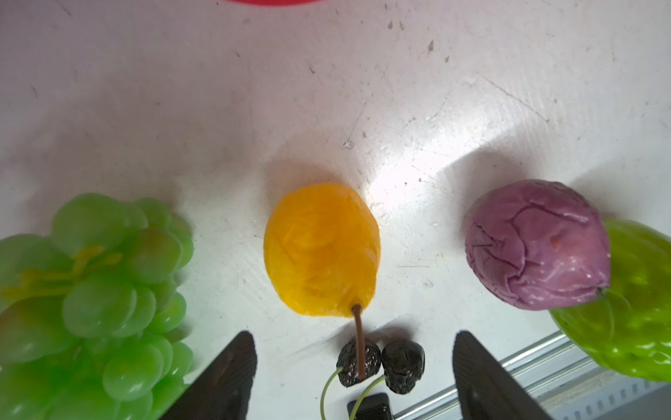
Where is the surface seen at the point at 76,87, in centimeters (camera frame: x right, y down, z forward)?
(-10.4, -4.7, 11.8)

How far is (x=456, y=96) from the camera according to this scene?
0.129 m

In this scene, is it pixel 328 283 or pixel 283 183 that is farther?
pixel 283 183

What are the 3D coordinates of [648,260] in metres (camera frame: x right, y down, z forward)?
(0.148, 0.022, 0.126)

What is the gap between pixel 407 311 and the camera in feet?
0.622

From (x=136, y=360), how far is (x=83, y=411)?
19 mm

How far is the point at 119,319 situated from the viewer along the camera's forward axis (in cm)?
9.8

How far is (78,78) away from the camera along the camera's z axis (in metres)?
0.117

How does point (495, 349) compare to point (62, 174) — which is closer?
point (62, 174)

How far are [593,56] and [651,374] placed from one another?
146mm

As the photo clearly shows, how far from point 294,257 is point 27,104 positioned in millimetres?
123

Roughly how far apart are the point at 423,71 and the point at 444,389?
22.7 centimetres

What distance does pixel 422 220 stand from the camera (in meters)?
0.159

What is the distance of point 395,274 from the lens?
0.175 metres

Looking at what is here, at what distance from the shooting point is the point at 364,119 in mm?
131

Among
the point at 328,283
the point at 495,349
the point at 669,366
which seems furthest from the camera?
the point at 495,349

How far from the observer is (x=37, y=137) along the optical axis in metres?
0.126

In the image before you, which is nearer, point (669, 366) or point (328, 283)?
point (328, 283)

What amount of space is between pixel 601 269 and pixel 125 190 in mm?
215

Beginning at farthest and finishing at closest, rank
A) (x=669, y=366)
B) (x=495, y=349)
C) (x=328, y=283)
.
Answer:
(x=495, y=349) > (x=669, y=366) > (x=328, y=283)

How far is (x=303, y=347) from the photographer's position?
196mm

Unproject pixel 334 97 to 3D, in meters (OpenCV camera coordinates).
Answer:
(0.000, -0.048, 0.126)

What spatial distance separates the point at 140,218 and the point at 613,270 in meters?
0.208
